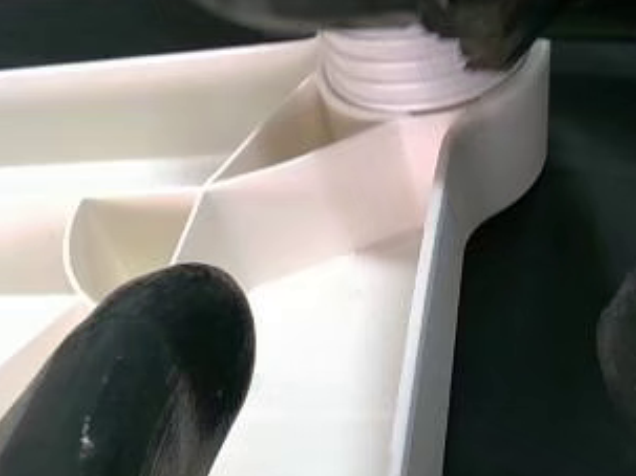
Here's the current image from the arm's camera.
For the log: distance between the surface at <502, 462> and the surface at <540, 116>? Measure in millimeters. 88 mm
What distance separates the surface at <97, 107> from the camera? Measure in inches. 9.6 in
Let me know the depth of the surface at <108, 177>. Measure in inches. 10.1 in
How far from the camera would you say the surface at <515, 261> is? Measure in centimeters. 21.4 cm
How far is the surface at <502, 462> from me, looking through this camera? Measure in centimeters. 17.2 cm
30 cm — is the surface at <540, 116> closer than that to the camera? yes
